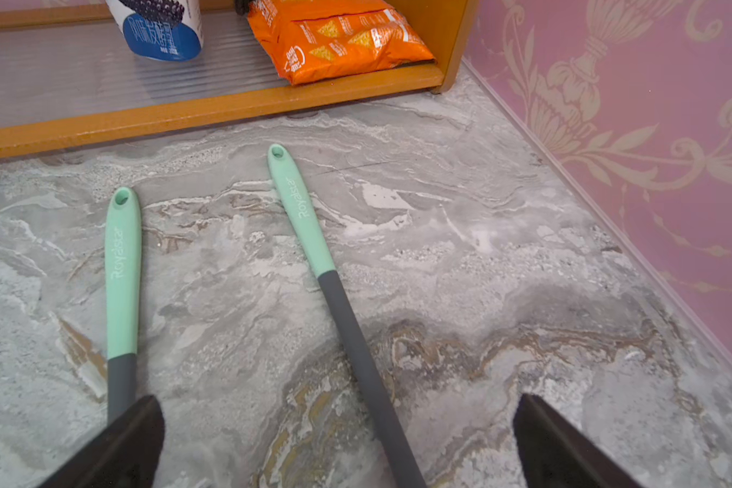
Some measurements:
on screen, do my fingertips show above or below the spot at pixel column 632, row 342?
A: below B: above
A: below
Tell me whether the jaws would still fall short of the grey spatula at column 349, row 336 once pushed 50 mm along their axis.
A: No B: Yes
B: Yes
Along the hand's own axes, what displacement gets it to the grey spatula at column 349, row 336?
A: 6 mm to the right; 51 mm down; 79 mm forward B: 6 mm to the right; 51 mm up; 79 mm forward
A: 6 mm to the right; 51 mm down; 79 mm forward
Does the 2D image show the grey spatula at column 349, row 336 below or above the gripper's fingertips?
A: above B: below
A: above
